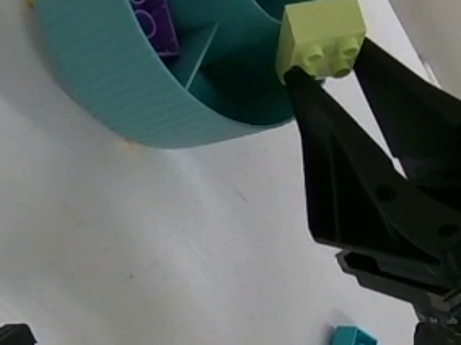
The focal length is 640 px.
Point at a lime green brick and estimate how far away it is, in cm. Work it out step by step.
Position in the image: (324, 31)
Edges: (281, 38), (364, 35)
Size in the image = √((364 − 281)² + (38 − 35)²) = 83 px
Actual size ≈ 3.5 cm
Depth = focal length × actual size ÷ size in the image = 640 × 3.5 ÷ 83 = 27.0 cm
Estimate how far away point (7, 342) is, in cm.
13.5
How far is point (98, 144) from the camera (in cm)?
35.8
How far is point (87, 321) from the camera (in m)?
0.35
